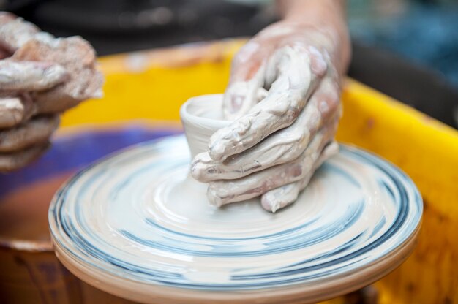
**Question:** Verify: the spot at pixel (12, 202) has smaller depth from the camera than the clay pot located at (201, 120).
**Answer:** nope

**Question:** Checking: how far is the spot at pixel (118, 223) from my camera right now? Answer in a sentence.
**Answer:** Measured from the camera, the spot at pixel (118, 223) is 0.602 meters away.

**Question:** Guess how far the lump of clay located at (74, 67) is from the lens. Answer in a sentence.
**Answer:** From the lens, the lump of clay located at (74, 67) is about 0.668 meters away.

